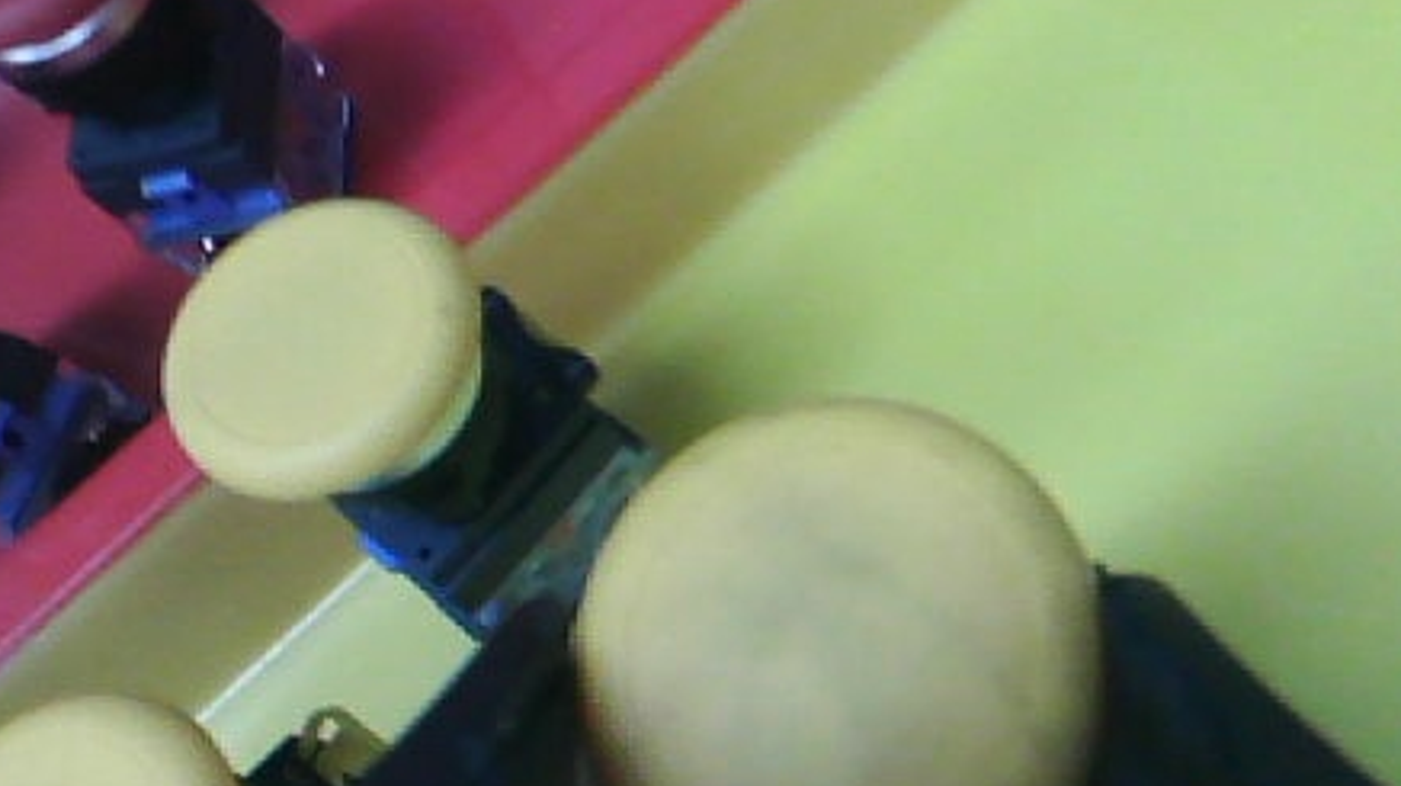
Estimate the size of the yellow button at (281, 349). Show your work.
Actual size ≈ 3.7 cm
Edges: (168, 349), (479, 349)
Apparent size = 479 - 168 = 311 px
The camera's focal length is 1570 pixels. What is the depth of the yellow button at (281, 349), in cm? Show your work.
Depth = focal length · actual size / apparent size = 1570 · 3.7 / 311 = 18.7 cm
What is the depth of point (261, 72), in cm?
26.1
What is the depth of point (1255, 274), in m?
0.245
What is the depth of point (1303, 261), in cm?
24.4
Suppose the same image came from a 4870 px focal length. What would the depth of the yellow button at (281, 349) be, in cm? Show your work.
Depth = focal length · actual size / apparent size = 4870 · 3.7 / 311 = 57.9 cm
